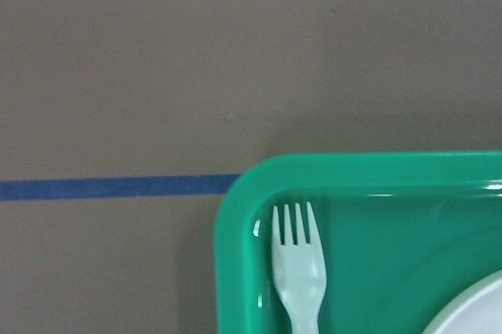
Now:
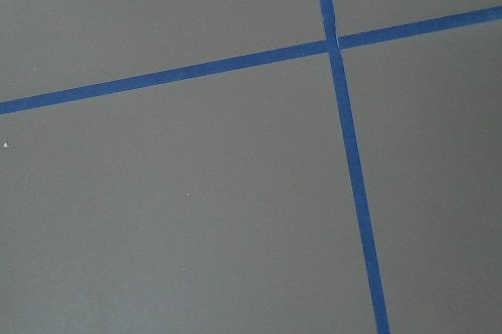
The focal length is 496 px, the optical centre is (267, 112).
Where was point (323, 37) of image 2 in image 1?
out of view
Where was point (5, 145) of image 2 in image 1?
out of view
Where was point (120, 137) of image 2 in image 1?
out of view
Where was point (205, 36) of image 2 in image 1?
out of view
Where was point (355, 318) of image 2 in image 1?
out of view
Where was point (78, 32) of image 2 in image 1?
out of view
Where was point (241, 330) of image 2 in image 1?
out of view
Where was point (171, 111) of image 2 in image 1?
out of view
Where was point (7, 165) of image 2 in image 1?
out of view
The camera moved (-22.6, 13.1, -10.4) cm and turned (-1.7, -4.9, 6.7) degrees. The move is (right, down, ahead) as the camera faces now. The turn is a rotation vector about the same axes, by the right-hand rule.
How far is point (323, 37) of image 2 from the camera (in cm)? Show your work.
Match in image 1: out of view, so can't triangulate
Estimated depth: about 37.5 cm
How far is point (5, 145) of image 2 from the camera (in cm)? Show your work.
Match in image 1: out of view, so can't triangulate
Estimated depth: about 39.5 cm
